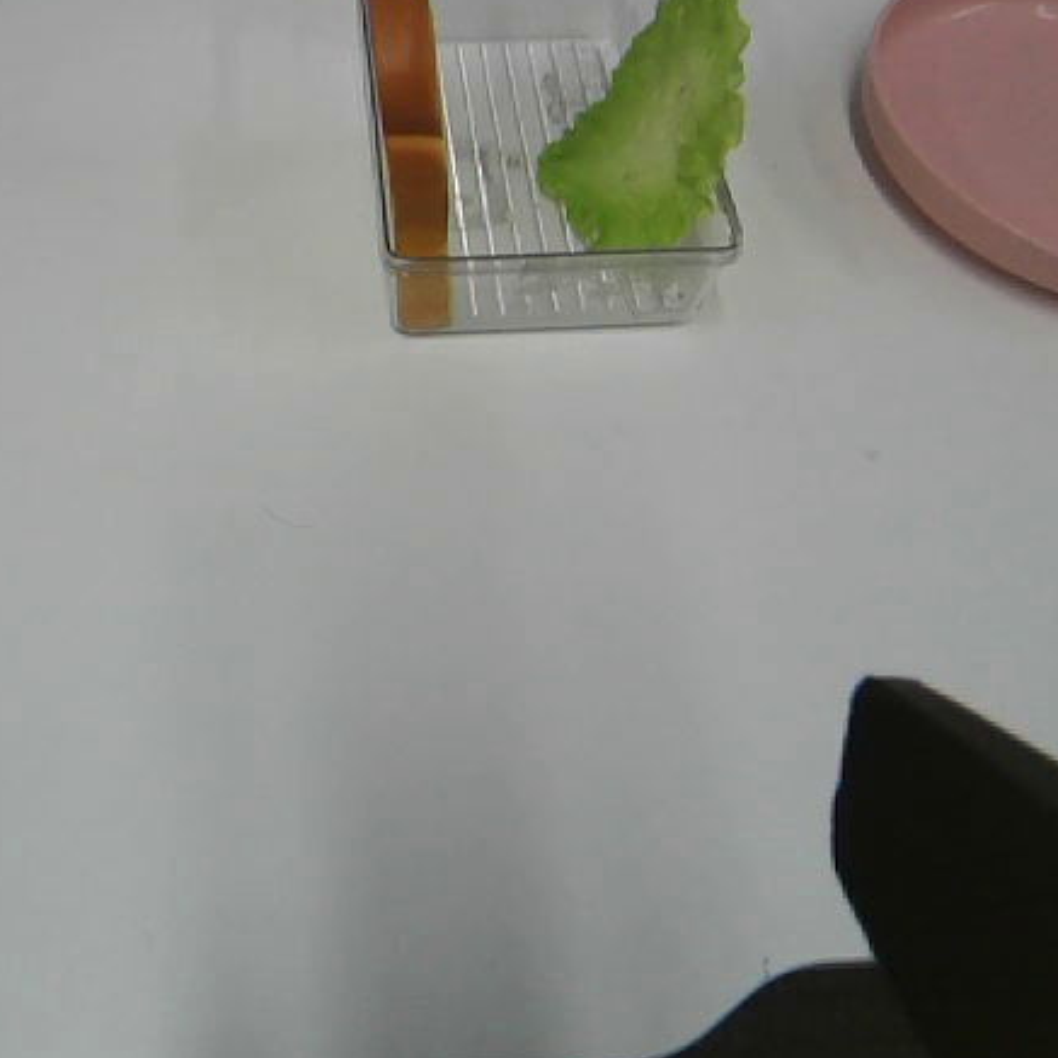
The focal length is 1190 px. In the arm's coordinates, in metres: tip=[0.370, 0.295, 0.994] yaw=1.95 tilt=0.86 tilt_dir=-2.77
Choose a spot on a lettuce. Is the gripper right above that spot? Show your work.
Lettuce: pixel (654, 124)
Spot straight below the gripper: (333, 988)
Offset right in the picture ≈ 0.127 m
Offset up in the picture ≈ 0.323 m
Picture right, in the arm's axes = (cos(yaw), sin(yaw)) = (cos(1.95), sin(1.95)) = (-0.370, 0.929)
Picture up, in the arm's axes = (-sin(yaw), cos(yaw)) = (-0.929, -0.370)
Move = offset right * picture right + offset up * picture up = 0.127 * (-0.370, 0.929) + 0.323 * (-0.929, -0.370) = (-0.347, -0.002) m
Goal = tip + move = (0.370, 0.295) + (-0.347, -0.002) = (0.023, 0.293) m
Length of the move = sqrt((-0.347)^2 + (-0.002)^2) = 0.347 m
Lined up (within 0.02 m)? 0.347 >= 0.02, so no
